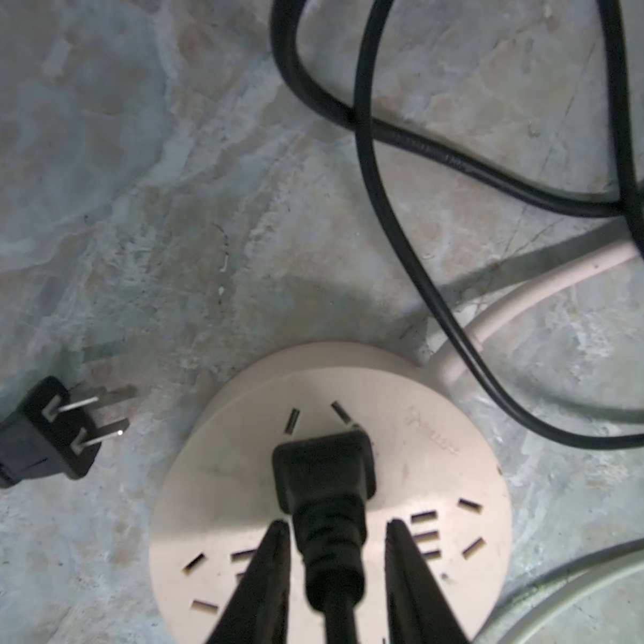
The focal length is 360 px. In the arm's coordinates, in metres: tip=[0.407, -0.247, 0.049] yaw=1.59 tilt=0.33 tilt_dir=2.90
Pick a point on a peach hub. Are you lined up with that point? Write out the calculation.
Peach hub: pixel (435, 446)
Spot straight below the gripper: (336, 533)
Offset right in the image ≈ 0.029 m
Offset up in the image ≈ 0.017 m
Image right, in the arm's axes = (cos(yaw), sin(yaw)) = (cos(1.59), sin(1.59)) = (-0.019, 1.000)
Image up, in the arm's axes = (-sin(yaw), cos(yaw)) = (-1.000, -0.019)
Move = offset right × image right + offset up × image up = 0.029 × (-0.019, 1.000) + 0.017 × (-1.000, -0.019) = (-0.018, 0.029) m
New position = tip + move = (0.407, -0.247) + (-0.018, 0.029) = (0.389, -0.218) m
Length of the move = √((-0.018)² + 0.029²) = 0.034 m
Lined up (within 0.02 m)? 0.034 ≥ 0.02, so no
